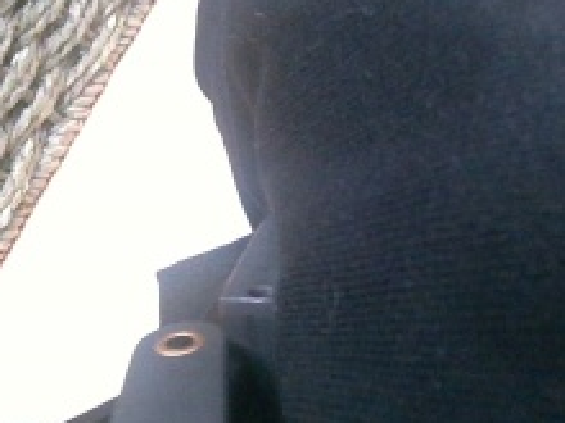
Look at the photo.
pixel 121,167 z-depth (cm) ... 16.5
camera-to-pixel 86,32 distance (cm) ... 16.3
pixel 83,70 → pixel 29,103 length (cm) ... 1.8
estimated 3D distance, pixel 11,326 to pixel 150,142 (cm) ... 6.0
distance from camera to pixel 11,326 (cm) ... 15.8
